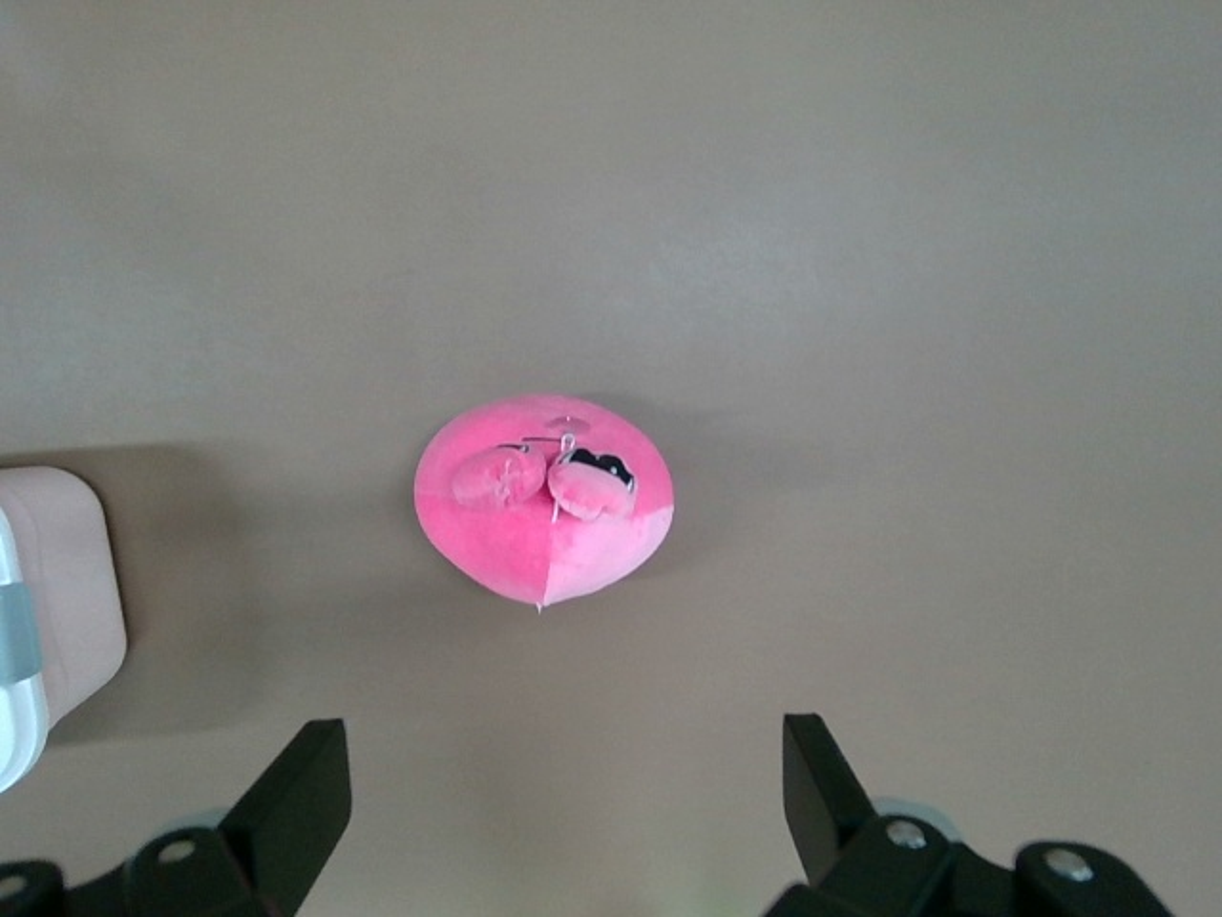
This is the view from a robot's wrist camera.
the toy span across (m)	0.18
viewer distance to the box (m)	0.53
distance from the toy @ [545, 503] to the box @ [50, 595] (m)	0.37
